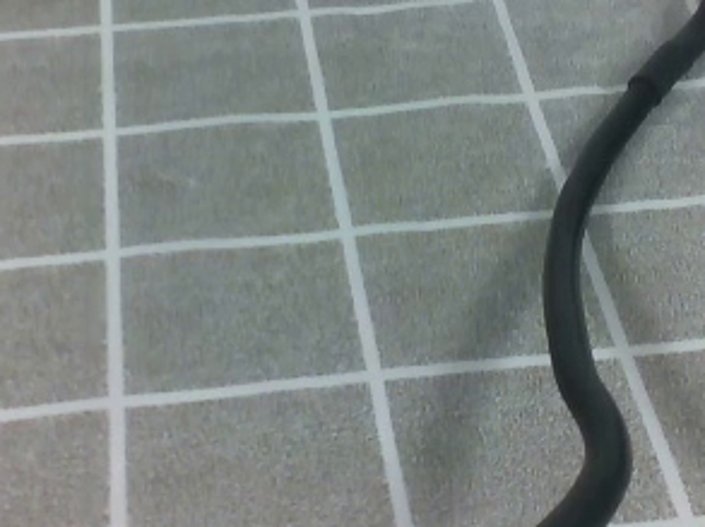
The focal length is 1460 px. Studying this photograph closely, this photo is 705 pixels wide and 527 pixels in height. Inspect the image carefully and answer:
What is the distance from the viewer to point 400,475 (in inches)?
10.19

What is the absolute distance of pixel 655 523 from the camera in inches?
9.85

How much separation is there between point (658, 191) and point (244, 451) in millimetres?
105

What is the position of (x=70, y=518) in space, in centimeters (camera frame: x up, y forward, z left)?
(-4.4, 25.7, 4.9)

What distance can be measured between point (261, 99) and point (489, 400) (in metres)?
0.101

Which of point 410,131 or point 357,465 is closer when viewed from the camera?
point 357,465

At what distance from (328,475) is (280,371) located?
2.6cm

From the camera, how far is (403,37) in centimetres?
34.6

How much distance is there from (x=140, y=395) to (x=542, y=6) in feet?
0.474

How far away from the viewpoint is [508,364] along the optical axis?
274mm

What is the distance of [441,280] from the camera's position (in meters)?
0.290

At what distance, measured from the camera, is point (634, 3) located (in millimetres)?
351

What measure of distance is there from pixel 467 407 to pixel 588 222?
0.178 feet

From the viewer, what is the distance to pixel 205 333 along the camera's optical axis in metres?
0.284

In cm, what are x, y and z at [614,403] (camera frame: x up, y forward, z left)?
(-2.4, 25.5, -4.5)

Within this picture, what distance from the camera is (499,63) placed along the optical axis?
0.337m

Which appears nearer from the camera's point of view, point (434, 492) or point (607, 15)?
point (434, 492)

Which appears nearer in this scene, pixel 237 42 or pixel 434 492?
pixel 434 492

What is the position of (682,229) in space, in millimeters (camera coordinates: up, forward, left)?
(7, 297, -67)

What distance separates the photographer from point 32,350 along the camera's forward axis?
0.284 m

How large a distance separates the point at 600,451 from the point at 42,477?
99 millimetres
